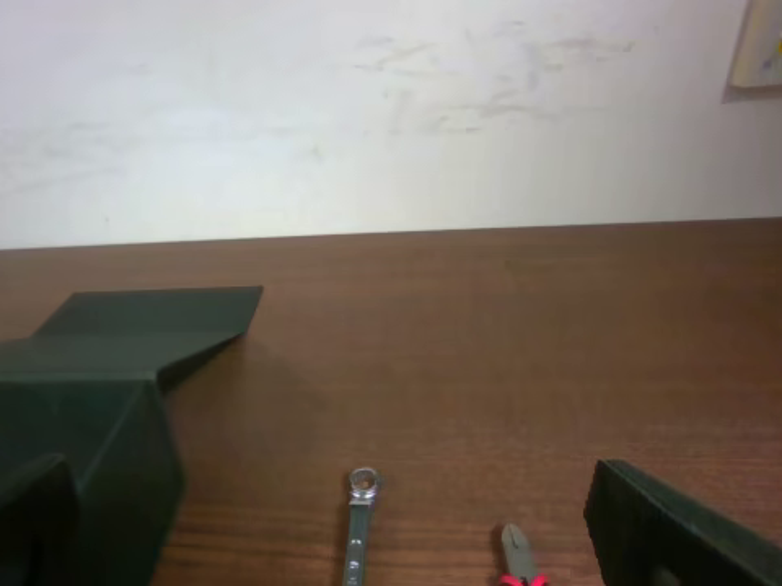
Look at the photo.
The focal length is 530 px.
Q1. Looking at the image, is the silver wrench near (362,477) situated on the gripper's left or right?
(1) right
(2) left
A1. (1)

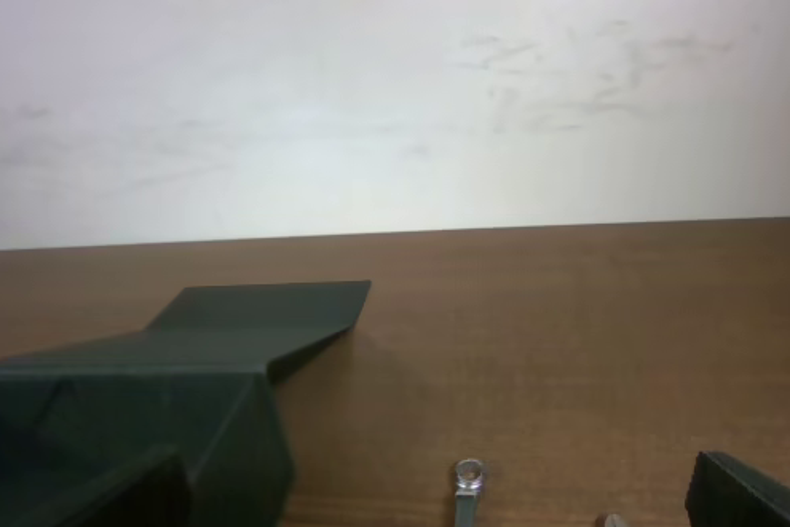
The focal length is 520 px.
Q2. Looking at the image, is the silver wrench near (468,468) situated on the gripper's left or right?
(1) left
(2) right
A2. (2)

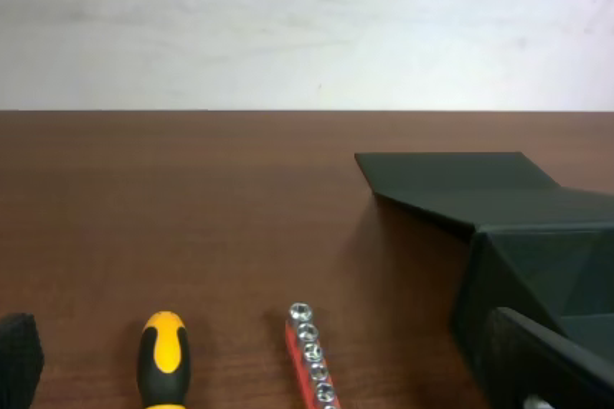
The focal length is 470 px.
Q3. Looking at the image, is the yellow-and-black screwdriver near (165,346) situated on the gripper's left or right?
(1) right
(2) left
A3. (2)

